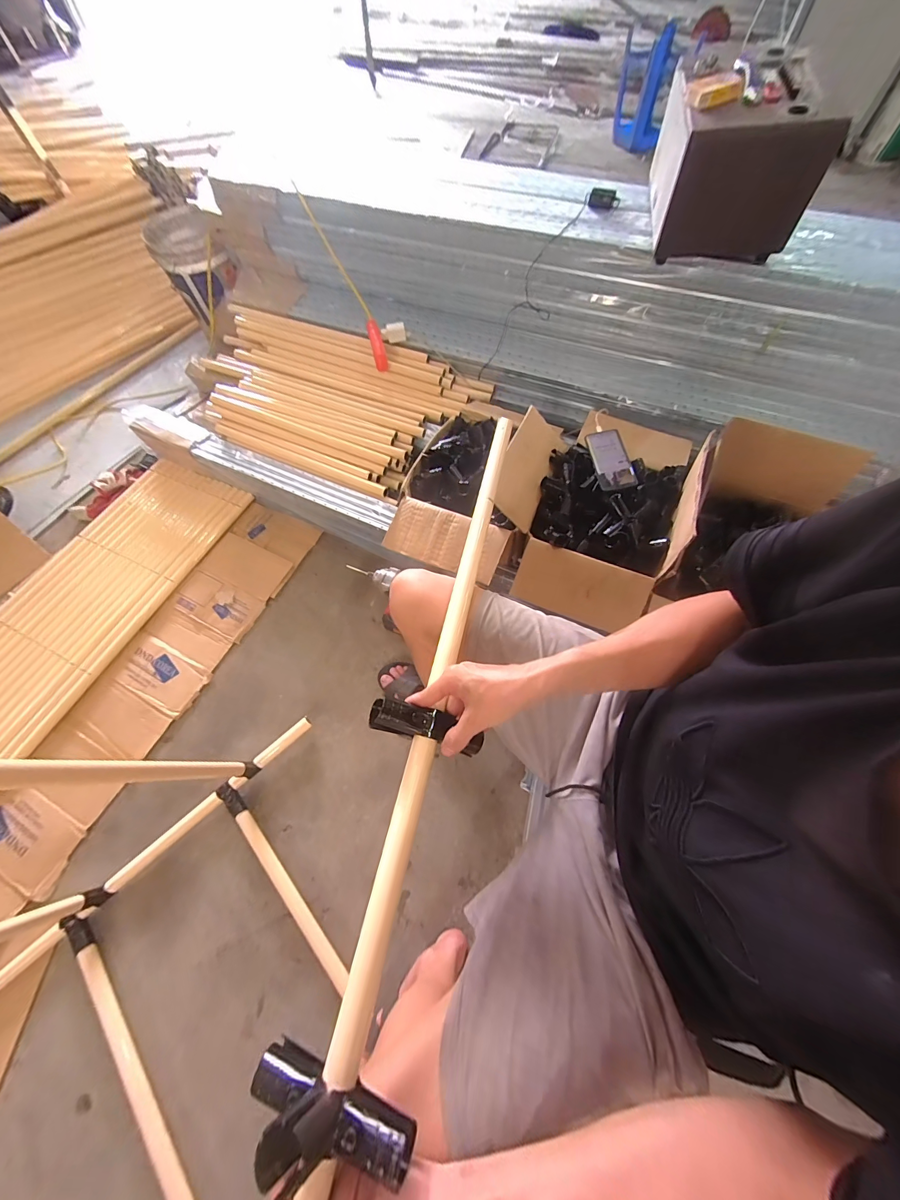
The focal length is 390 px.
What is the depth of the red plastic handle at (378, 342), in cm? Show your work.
Edges: (370, 317), (384, 372)
Real size ≈ 17.3 cm
Apparent size = √((384 − 370)² + (372 − 317)²) = 57 px
Depth = focal length × real size / apparent size = 390 × 17.3 / 57 = 118.4 cm
